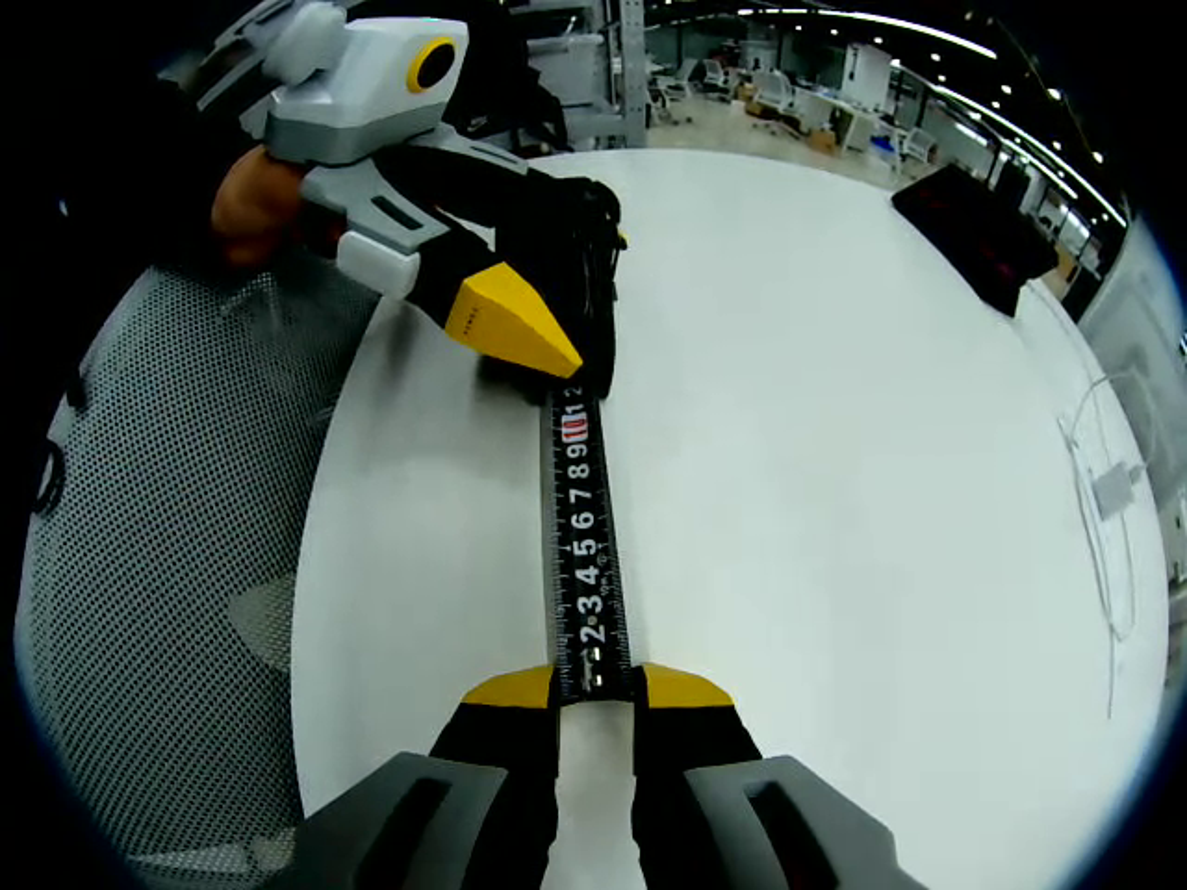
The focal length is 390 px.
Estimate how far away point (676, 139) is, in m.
1.915
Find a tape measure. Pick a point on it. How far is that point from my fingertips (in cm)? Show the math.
Where the fingertips would meet: at (609, 652), depth ~ 12.5 cm
Tape measure: at (590, 644), depth ~ 10.9 cm
Ahead = object depth - fingertip depth = 10.9 - 12.5 = -1.6 cm
Right of the fingertips ~ -0.6 cm
Down from the fingertips ~ -1.1 cm
Distance = sqrt(ahead**2 + right**2 + down**2) = sqrt((-1.6)**2 + (-0.6)**2 + (-1.1)**2) = 2.0 cm
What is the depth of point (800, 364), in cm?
18.7
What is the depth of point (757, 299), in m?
0.211
